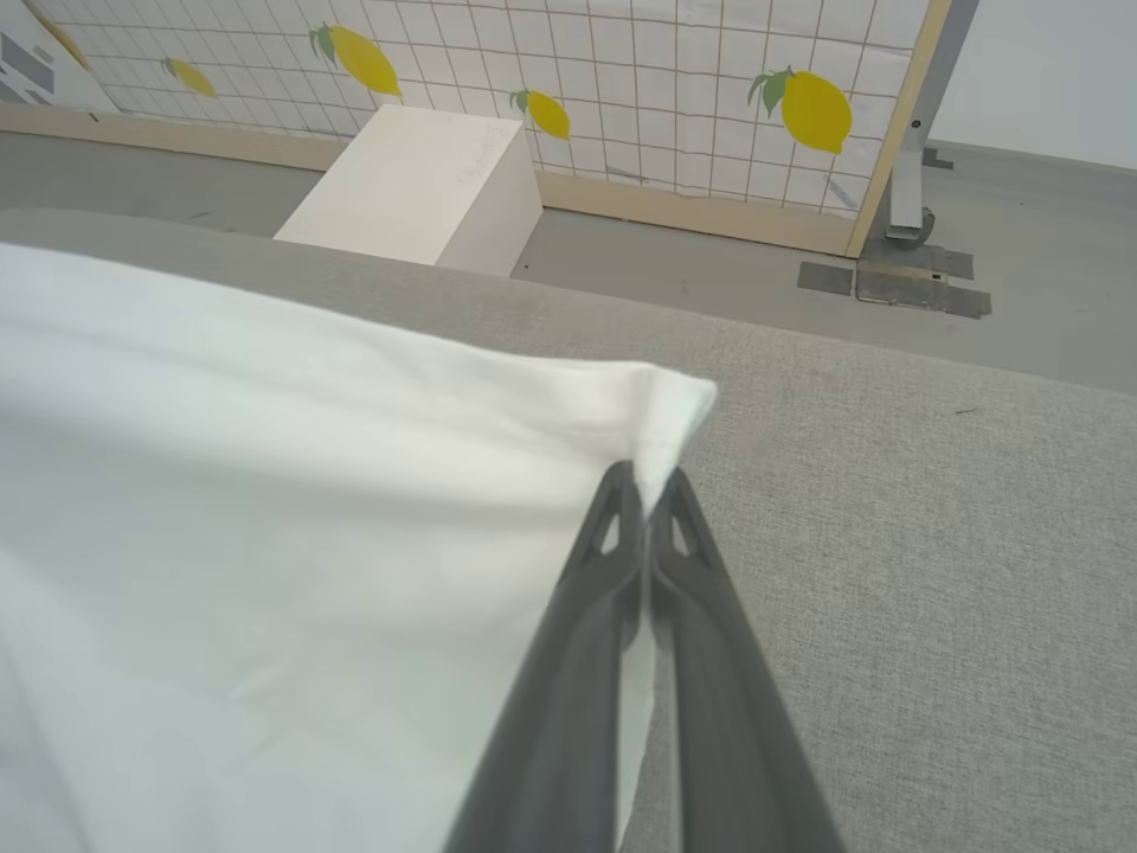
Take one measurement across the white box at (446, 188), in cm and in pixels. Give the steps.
Physical size ≈ 29.0 cm
Opposite edges: (328, 169), (542, 204)
Apparent size = √((542 - 328)² + (204 - 169)²) = 217 px
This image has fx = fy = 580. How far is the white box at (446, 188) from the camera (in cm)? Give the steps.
Distance from the camera = focal length × physical size / apparent size = 580 × 29.0 / 217 = 77.5 cm
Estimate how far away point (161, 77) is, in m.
0.90
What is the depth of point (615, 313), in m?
0.34
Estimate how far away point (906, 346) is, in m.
0.72
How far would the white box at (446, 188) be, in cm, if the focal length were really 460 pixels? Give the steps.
Distance from the camera = focal length × physical size / apparent size = 460 × 29.0 / 217 = 61.5 cm
